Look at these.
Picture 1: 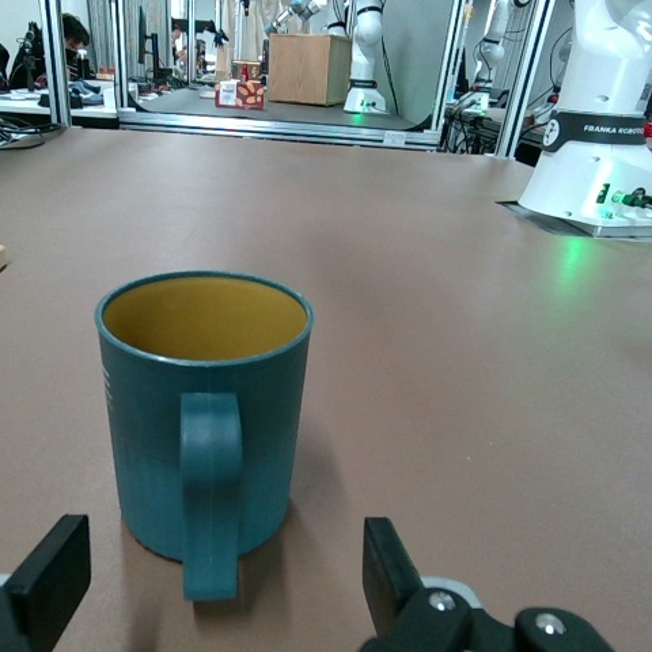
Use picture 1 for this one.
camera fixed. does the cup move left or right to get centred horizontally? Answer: Right
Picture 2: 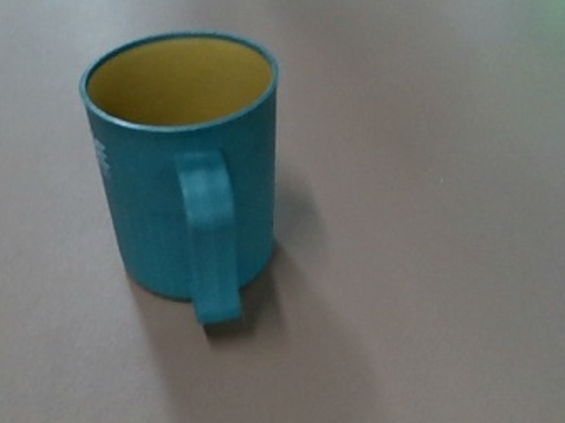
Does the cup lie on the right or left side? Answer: Left
